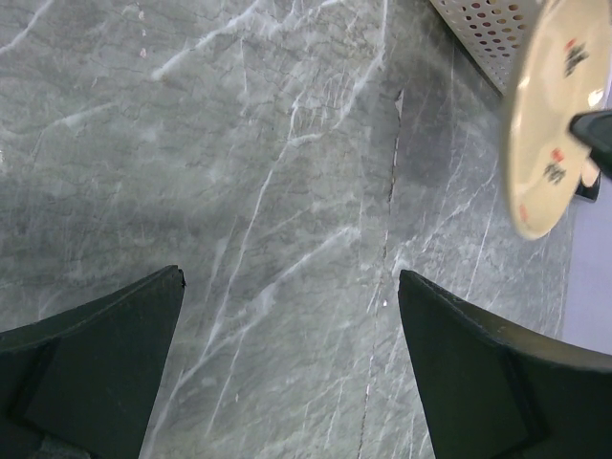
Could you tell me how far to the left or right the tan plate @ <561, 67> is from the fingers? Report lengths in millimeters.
170 millimeters to the right
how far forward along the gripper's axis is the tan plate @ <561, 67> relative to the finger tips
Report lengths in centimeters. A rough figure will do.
15 centimeters
